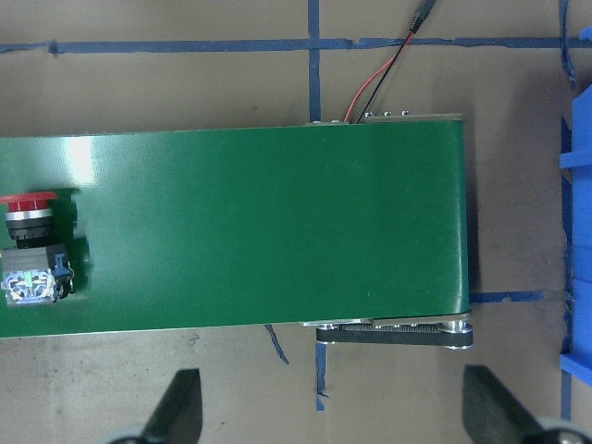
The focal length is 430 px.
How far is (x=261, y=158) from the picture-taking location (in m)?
0.327

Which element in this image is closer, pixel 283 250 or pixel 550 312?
pixel 283 250

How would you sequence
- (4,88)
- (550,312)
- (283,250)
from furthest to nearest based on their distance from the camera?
(550,312)
(4,88)
(283,250)

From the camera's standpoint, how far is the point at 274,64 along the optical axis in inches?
15.48

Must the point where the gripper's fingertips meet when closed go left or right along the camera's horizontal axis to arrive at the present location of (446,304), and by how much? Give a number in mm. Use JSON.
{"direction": "right", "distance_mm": 104}

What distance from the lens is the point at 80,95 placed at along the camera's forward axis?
1.272 ft

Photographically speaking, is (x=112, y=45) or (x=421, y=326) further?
(x=112, y=45)

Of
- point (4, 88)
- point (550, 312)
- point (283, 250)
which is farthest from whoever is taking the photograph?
point (550, 312)

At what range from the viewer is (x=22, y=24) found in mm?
383

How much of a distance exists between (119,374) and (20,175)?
0.649 feet

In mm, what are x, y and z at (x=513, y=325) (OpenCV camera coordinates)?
(207, 99, 412)

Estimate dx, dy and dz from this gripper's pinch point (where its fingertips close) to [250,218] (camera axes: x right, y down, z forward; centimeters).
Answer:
(-4.8, -6.0, 16.9)

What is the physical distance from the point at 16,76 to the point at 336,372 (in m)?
0.399

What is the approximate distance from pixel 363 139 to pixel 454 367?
241mm

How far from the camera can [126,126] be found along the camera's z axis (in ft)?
1.280

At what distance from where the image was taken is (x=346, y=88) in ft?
1.302

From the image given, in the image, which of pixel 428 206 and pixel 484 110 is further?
pixel 484 110

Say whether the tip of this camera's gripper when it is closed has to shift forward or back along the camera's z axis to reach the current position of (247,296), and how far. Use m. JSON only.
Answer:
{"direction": "forward", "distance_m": 0.171}

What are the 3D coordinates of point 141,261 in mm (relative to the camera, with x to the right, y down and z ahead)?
(-120, 30, 328)

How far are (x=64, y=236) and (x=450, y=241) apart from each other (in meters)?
0.297

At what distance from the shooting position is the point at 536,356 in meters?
0.414

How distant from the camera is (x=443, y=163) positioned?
332mm

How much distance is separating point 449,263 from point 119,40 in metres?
0.345

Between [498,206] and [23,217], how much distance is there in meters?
0.399

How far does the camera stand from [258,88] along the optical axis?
0.394 meters

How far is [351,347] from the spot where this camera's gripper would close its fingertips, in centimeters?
25.8

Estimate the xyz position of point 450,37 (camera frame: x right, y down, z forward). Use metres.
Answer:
(0.142, -0.171, 0.399)
